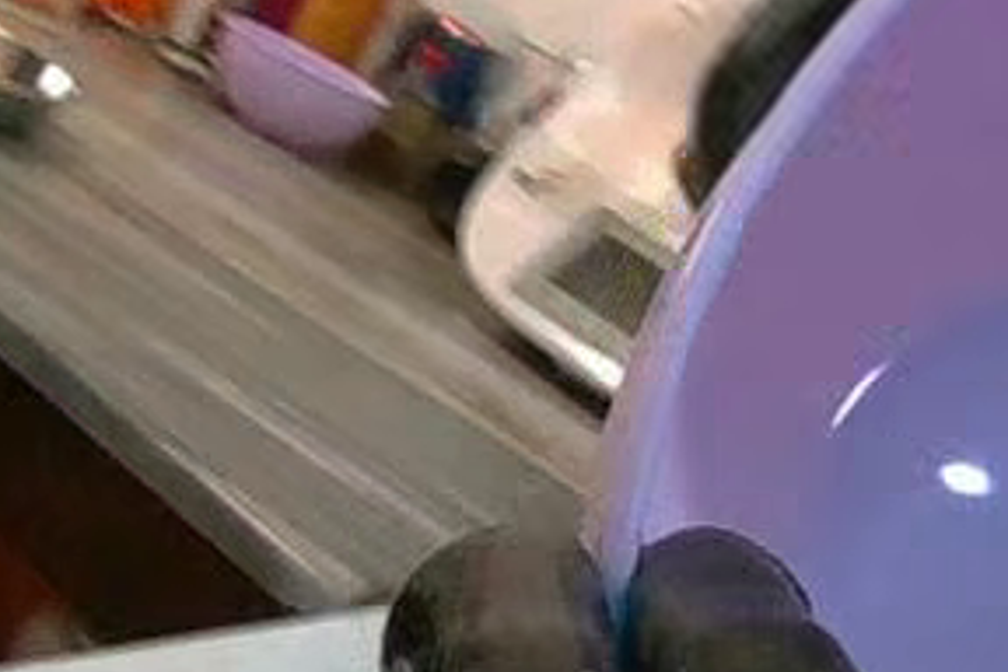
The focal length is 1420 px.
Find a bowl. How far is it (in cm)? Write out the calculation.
Pixel: (288, 92)
Opposite edges: (217, 52), (361, 132)
Apparent size = √((361 − 217)² + (132 − 52)²) = 165 px
Real size ≈ 12.1 cm
Depth = focal length × real size ÷ apparent size = 1420 × 12.1 ÷ 165 = 104.1 cm
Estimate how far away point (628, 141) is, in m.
0.90
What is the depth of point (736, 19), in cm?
94.2
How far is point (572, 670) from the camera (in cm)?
7.4
